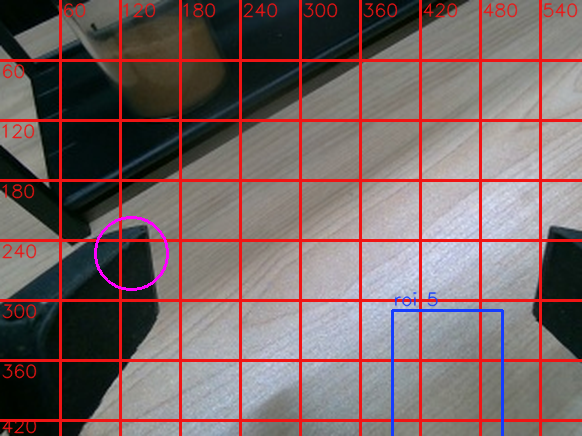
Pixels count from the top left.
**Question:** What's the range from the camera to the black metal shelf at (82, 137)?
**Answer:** 184 mm

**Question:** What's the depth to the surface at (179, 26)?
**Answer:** 156 mm

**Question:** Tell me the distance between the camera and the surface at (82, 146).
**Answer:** 178 mm

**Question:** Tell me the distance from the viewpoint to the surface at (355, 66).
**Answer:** 186 mm

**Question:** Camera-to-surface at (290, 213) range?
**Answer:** 138 mm

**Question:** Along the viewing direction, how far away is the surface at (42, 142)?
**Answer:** 192 mm

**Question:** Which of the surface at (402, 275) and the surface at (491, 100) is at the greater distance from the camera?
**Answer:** the surface at (491, 100)

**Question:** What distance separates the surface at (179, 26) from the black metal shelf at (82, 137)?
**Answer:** 70 mm

